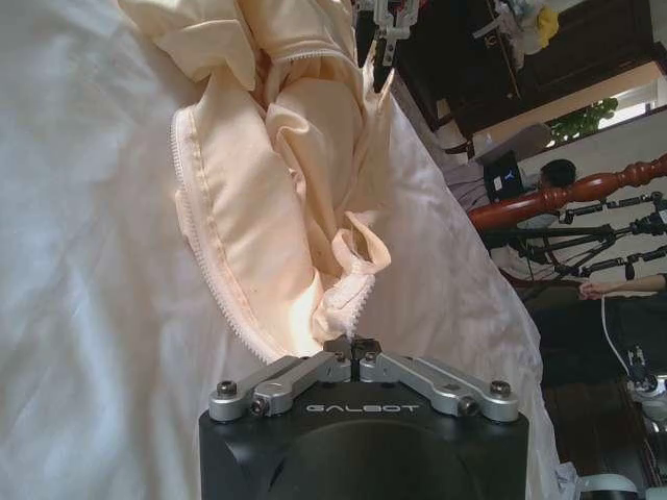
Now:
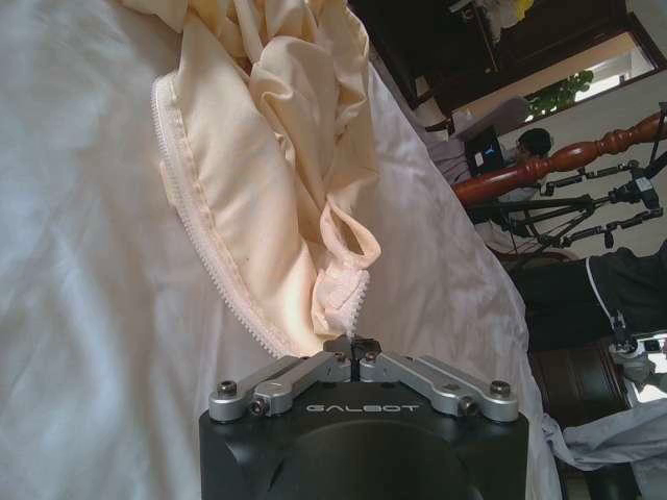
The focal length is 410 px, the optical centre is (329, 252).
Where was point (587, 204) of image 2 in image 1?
[607, 234]
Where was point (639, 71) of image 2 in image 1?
[665, 100]
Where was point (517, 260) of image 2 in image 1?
[533, 287]
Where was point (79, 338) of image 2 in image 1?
[86, 367]
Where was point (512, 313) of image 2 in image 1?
[525, 342]
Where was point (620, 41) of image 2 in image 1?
[646, 69]
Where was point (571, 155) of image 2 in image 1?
[591, 186]
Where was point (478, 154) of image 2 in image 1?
[498, 179]
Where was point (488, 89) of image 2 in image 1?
[509, 113]
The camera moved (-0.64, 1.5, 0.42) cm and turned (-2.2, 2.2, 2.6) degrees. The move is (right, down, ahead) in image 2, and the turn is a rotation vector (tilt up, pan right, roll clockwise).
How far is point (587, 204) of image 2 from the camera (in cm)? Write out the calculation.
Match in image 1: (607, 234)
Lens distortion: small
Corrected for the turn = (607, 234) rotated by (2.2, -2.2, -2.6) degrees = (584, 207)
Parallax in x = 584 - 587 = -3 px, too small to triangulate
Estimated depth ~ 196.9 cm
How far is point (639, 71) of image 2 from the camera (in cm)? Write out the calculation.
Match in image 1: (665, 100)
Lens distortion: small
Corrected for the turn = (665, 100) rotated by (2.2, -2.2, -2.6) degrees = (637, 72)
Parallax in x = 637 - 639 = -2 px, too small to triangulate
Estimated depth ~ 397.0 cm
